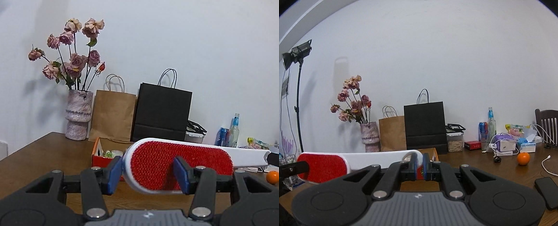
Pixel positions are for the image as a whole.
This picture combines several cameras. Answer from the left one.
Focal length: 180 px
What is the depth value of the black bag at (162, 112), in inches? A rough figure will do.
34in

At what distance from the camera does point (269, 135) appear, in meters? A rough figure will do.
1.03m

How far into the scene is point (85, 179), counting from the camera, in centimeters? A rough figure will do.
9cm

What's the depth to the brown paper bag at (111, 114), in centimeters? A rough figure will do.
88cm

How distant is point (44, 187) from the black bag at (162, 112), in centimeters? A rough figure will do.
79cm

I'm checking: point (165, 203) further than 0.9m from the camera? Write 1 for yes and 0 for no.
0

